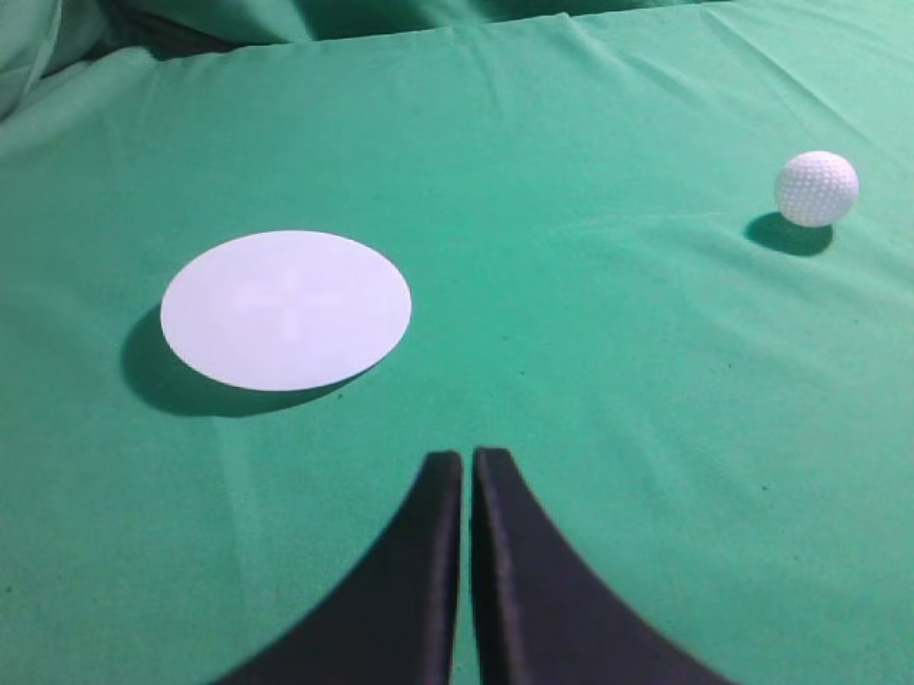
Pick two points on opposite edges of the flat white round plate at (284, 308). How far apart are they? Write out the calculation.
True size ≈ 10.9 cm
Edges: (160, 310), (410, 310)
Size in the image = 410 − 160 = 250 px
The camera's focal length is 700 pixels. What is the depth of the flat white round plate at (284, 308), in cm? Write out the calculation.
Depth = focal length × true size ÷ size in the image = 700 × 10.9 ÷ 250 = 30.5 cm
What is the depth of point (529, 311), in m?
0.32
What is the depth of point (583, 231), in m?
0.37
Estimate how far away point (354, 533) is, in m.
0.24
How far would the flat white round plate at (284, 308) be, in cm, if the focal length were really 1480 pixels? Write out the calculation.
Depth = focal length × true size ÷ size in the image = 1480 × 10.9 ÷ 250 = 64.5 cm
